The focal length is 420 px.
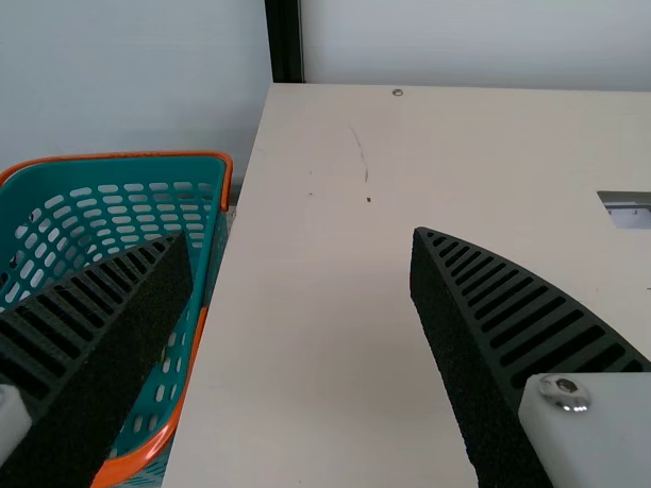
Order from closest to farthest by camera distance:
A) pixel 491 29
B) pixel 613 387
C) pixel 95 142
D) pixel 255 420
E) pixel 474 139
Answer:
pixel 613 387 → pixel 255 420 → pixel 474 139 → pixel 491 29 → pixel 95 142

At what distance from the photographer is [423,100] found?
0.520 meters

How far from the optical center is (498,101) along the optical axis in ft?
1.697

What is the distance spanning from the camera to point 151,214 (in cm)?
59.8

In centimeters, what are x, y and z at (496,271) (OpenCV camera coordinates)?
(4.3, 0.7, 10.3)

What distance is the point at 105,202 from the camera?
578 millimetres

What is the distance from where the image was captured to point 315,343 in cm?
30.8

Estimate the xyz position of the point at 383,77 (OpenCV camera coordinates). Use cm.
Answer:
(8.2, -23.5, 57.9)

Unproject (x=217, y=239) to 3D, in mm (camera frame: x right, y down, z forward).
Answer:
(-111, -4, 428)

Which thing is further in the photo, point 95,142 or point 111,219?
point 95,142

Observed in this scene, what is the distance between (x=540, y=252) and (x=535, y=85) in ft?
1.079

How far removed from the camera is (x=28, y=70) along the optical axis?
616 millimetres

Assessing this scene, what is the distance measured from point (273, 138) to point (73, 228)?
0.324 m

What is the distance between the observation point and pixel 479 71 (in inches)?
22.16

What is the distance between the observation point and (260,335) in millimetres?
313

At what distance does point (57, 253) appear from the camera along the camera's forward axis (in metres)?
0.544

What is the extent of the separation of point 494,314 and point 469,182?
35.4 cm

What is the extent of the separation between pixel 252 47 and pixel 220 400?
47.3cm

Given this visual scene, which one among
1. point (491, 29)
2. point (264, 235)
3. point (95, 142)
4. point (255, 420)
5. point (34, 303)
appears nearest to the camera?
point (34, 303)

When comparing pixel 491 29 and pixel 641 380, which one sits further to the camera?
pixel 491 29

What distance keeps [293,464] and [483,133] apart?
0.395 metres

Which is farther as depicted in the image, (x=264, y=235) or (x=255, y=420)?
(x=264, y=235)

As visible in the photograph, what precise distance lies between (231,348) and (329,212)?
0.156 m
